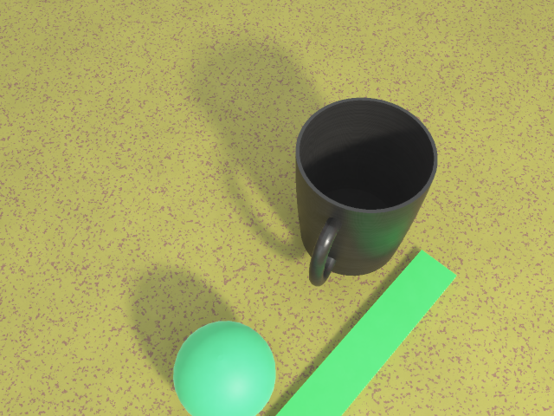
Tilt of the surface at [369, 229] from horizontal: 88°
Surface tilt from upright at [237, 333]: 52°
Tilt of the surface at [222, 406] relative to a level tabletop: 50°
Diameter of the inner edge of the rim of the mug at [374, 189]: 8.8 cm
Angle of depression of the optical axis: 59°
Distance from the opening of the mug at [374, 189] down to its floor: 10.4 cm
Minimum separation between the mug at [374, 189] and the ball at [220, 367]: 4.9 cm
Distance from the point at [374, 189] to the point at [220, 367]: 20.5 cm
